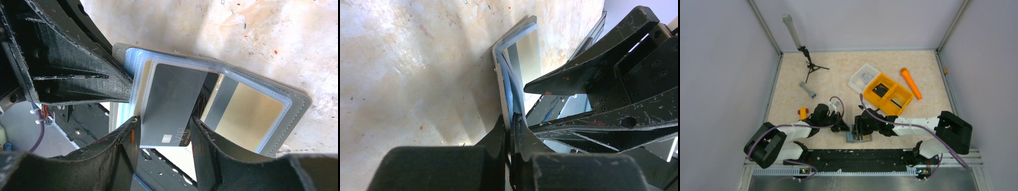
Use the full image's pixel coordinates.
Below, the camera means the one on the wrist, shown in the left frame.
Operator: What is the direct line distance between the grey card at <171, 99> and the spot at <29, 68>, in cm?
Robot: 10.4 cm
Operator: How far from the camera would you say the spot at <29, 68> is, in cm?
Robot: 11.4 cm
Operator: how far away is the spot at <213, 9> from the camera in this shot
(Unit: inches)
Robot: 5.5 in
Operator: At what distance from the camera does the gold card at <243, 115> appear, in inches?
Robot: 5.8 in
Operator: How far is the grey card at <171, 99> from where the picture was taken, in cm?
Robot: 14.9 cm
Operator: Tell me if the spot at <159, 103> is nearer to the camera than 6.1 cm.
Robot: Nope
